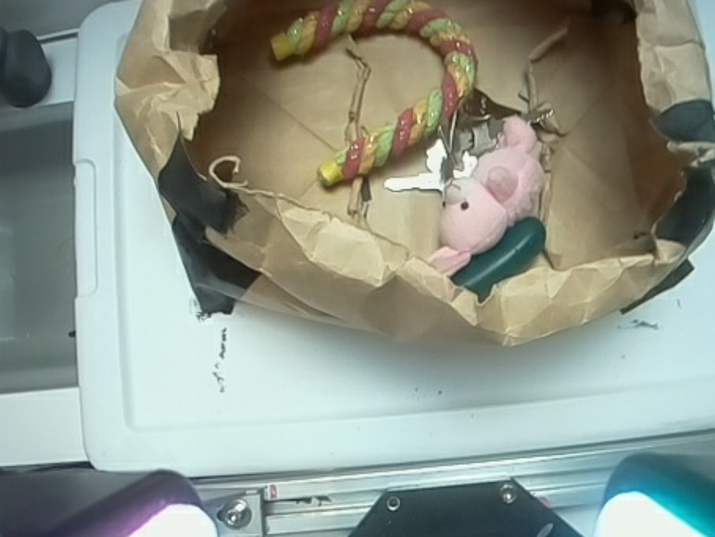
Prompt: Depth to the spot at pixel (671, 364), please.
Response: About 28.2 cm

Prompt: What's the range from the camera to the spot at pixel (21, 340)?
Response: About 33.2 cm

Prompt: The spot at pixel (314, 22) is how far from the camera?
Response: About 31.6 cm

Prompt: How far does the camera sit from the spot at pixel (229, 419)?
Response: About 29.7 cm

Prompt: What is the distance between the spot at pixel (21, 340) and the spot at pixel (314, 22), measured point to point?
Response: About 27.0 cm

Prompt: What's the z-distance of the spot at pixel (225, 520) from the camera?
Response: About 28.8 cm

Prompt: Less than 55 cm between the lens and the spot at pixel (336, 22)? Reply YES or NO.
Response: YES

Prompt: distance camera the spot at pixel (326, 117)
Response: About 32.0 cm

